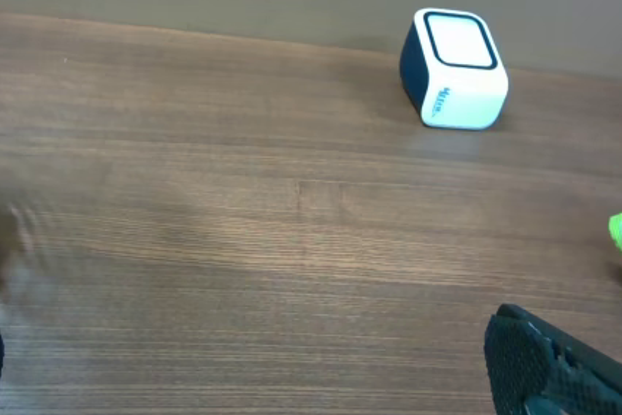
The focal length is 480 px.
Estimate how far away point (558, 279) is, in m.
0.36
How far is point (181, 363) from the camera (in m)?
0.28
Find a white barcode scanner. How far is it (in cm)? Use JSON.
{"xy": [454, 78], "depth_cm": 48.0}
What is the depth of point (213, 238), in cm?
35.6
